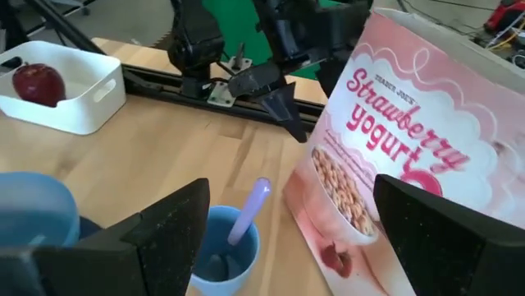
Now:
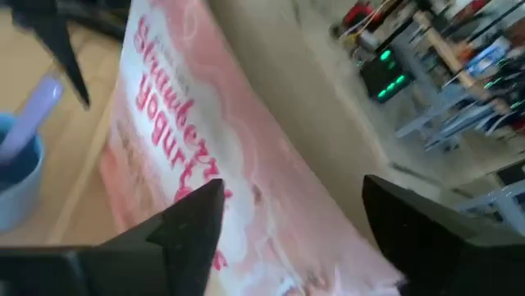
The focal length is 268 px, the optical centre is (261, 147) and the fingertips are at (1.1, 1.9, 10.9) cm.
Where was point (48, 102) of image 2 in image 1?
[262, 195]
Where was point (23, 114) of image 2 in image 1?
[245, 207]
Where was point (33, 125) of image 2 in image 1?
[252, 215]
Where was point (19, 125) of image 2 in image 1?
[243, 216]
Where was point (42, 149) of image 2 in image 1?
[258, 234]
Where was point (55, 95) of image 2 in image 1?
[266, 190]
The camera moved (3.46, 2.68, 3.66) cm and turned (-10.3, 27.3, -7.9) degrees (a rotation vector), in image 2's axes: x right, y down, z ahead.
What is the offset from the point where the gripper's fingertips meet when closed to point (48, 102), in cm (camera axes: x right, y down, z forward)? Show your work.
Match in image 1: (262, 195)
Lens distortion: small
Corrected for the turn = (262, 195) rotated by (10.3, -27.3, 7.9) degrees = (121, 138)
Disparity in x = 121 − 48 = 73 px
Pixels from centre = 121 − 261 = -140 px
Depth = (focal length × move right − pixels from centre × move ahead) ÷ disparity = (268 × 3.46 − (-140) × 3.66) ÷ 73 = (927.28 − (-512.4)) ÷ 73 = 1439.68 ÷ 73 = 19.7 cm
Right of the camera ≈ -15.8 cm
Down from the camera ≈ -3.4 cm
Offset = (right, down, depth) − fingertips = (-15.8, -3.4, 19.7) − (1.1, 1.9, 10.9) = (-16.9, -5.3, 8.8) cm
Is that point where the fingertips would close? no
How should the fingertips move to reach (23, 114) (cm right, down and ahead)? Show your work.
Match in image 1: (245, 207)
Lens distortion: small
Corrected for the turn = (245, 207) rotated by (10.3, -27.3, 7.9) degrees = (98, 150)
Disparity in x = 98 − 23 = 75 px
Pixels from centre = 98 − 261 = -163 px
Depth = (focal length × move right − pixels from centre × move ahead) ÷ disparity = (268 × 3.46 − (-163) × 3.66) ÷ 75 = (927.28 − (-596.58)) ÷ 75 = 1523.86 ÷ 75 = 20.3 cm
Right of the camera ≈ -18.3 cm
Down from the camera ≈ -2.5 cm
Offset = (right, down, depth) − fingertips = (-18.3, -2.5, 20.3) − (1.1, 1.9, 10.9) = (-19.4, -4.4, 9.4) cm
Is that point where the fingertips would close? no
